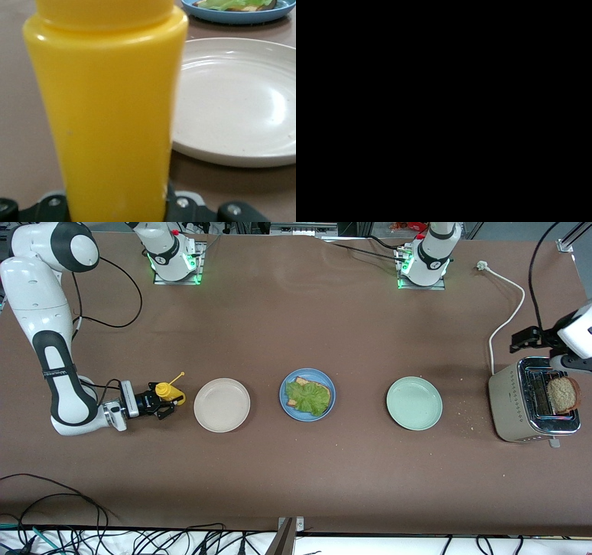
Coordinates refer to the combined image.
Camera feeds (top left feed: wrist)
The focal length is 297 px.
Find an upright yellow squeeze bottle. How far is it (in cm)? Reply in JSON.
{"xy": [105, 85], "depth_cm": 7.3}
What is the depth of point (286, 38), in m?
0.41
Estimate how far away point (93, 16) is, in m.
0.07
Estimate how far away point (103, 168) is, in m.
0.09
